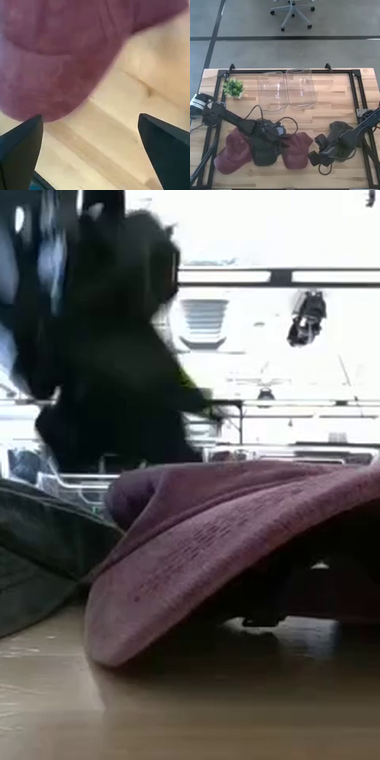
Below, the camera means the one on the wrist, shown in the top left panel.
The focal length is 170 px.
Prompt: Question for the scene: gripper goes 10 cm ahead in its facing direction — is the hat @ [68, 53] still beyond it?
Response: no

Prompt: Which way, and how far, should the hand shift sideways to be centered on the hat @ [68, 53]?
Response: Around 20 mm left.

